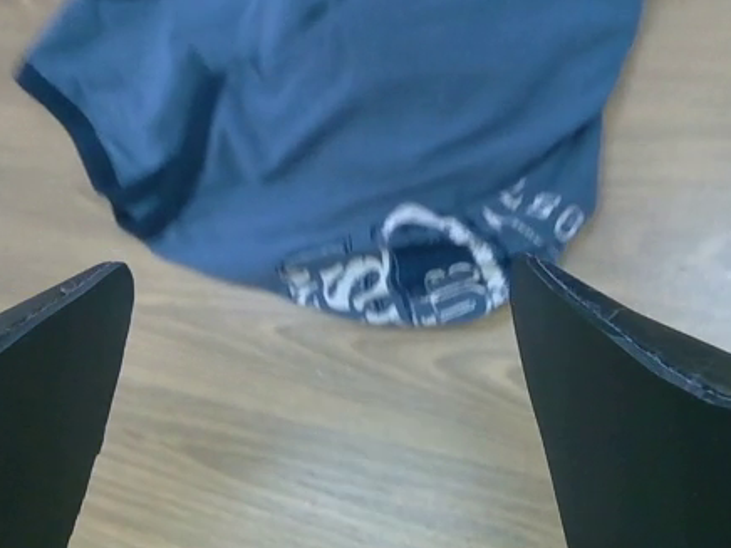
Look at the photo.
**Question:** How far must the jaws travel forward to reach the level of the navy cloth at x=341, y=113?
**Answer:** approx. 155 mm

